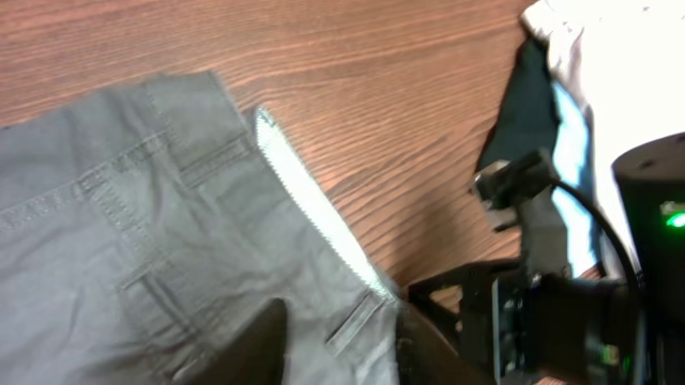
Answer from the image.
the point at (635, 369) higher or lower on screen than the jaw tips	lower
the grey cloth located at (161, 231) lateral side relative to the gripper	left
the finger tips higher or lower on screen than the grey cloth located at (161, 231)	lower
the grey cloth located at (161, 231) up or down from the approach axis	down
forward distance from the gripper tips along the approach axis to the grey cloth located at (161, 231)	0.124 meters
